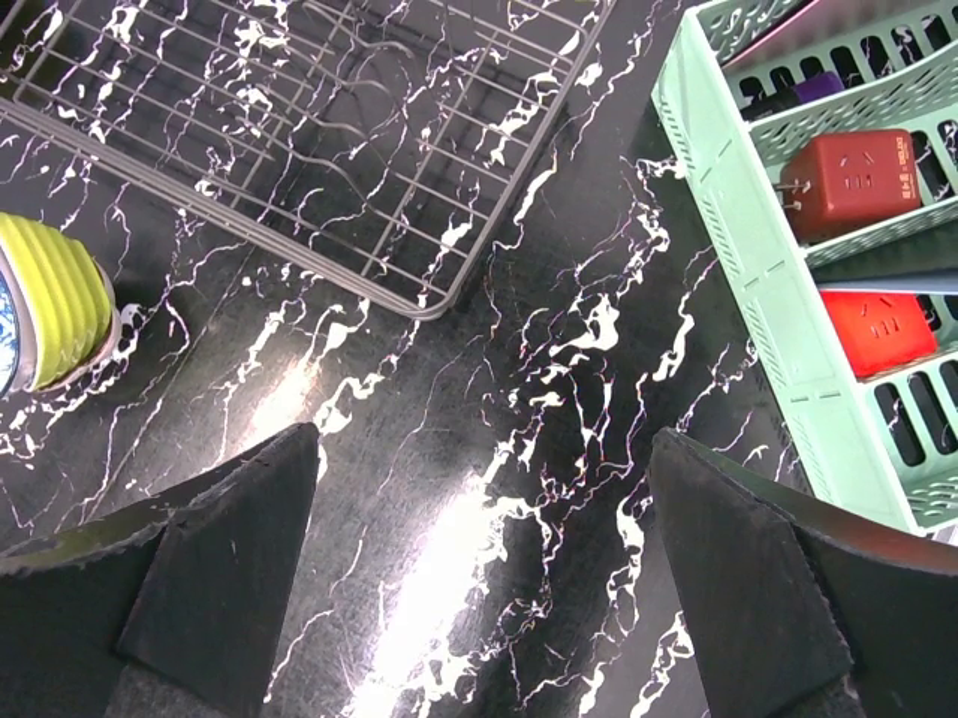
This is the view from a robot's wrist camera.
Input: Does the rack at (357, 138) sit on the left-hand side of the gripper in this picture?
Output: yep
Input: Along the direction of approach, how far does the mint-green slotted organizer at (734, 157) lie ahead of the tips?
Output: 23.9 cm
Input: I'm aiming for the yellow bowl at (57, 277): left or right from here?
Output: left
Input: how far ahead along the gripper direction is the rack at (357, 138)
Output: 33.3 cm
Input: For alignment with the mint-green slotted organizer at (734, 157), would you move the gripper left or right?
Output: right
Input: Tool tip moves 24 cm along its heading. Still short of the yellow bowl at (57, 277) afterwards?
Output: nope
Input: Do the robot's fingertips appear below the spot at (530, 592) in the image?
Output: nope
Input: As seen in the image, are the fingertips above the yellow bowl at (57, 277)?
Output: nope
